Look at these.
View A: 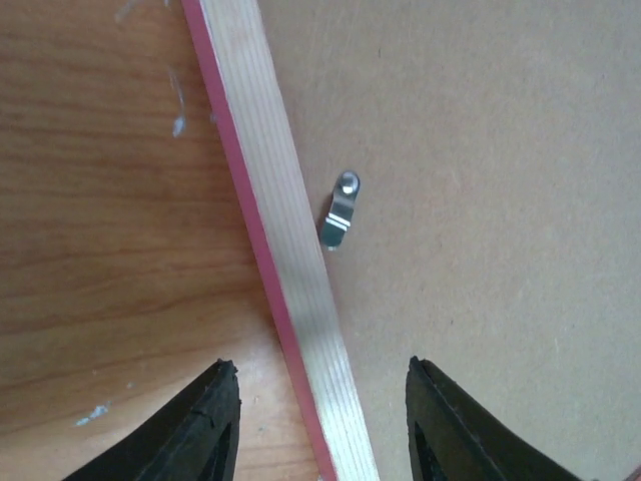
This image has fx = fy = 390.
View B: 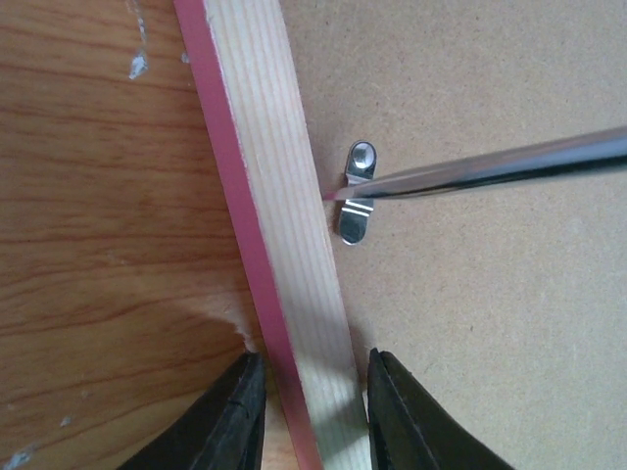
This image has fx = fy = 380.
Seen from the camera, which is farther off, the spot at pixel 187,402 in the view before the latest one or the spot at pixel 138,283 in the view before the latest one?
the spot at pixel 138,283 in the view before the latest one
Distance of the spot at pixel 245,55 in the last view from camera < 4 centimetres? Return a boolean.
false
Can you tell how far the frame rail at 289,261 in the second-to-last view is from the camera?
10.7 centimetres
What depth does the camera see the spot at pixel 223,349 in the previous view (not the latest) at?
12.0 centimetres
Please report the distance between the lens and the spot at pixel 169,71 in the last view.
7.9 centimetres
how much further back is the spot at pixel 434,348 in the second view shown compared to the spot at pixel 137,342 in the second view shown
2.8 centimetres
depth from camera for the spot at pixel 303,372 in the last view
8.2 centimetres
